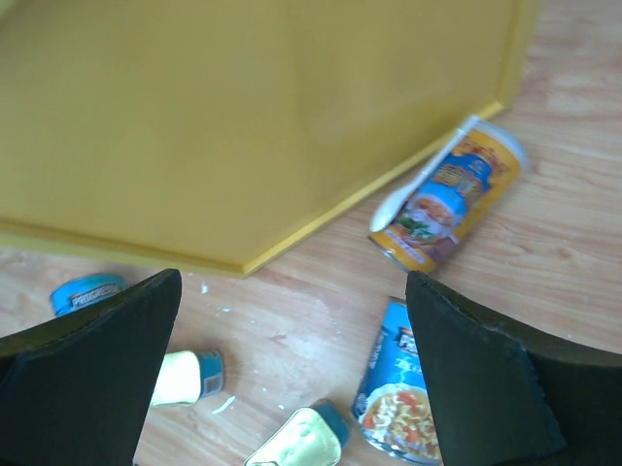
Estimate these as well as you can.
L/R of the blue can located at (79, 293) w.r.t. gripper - Left
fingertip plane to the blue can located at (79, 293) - 143 millimeters
